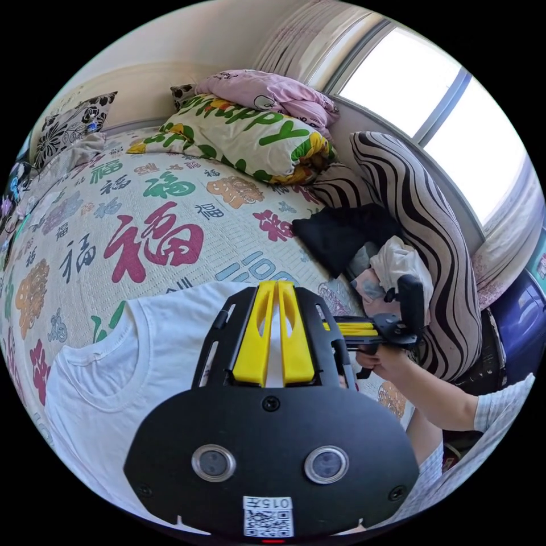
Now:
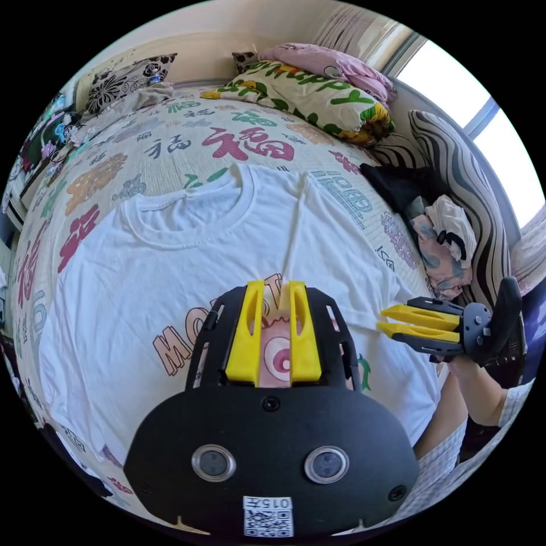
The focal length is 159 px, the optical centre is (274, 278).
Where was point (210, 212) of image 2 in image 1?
[120, 374]
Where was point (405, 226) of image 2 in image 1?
[348, 288]
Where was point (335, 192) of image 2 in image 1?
hidden
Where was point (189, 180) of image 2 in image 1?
[95, 326]
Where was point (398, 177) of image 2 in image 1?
[339, 225]
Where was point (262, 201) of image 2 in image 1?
[160, 351]
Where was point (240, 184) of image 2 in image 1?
[136, 332]
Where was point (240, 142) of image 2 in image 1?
[141, 244]
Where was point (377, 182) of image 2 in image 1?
[311, 244]
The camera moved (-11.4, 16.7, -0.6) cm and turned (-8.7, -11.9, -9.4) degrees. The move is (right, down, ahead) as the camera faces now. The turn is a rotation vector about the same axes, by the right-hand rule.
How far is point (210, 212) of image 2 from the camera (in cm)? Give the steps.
Same point in image 1: (120, 374)
Lens distortion: too large to triangulate
Depth by eye ≈ 20.0 cm
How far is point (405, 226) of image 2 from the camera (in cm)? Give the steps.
Same point in image 1: (348, 288)
Lens distortion: too large to triangulate
Depth by eye ≈ 36.9 cm
